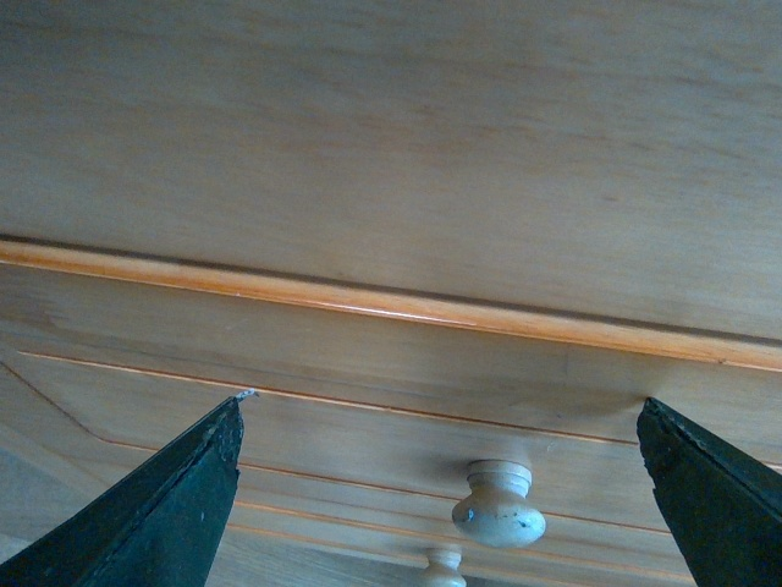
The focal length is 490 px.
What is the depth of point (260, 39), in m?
0.051
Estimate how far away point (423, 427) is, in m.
0.124
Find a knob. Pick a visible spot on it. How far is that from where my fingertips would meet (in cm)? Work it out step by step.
Where the fingertips would meet: pixel (429, 408), depth ~ 10.0 cm
Knob: pixel (497, 506), depth ~ 12.6 cm
Forward = object depth - fingertip depth = 12.6 - 10.0 = 2.6 cm
Right of the fingertips ~ 2.0 cm
Down from the fingertips ~ 3.1 cm
Total distance = sqrt(forward**2 + right**2 + down**2) = sqrt(2.6**2 + 2.0**2 + 3.1**2) = 4.5 cm
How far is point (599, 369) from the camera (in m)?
0.092
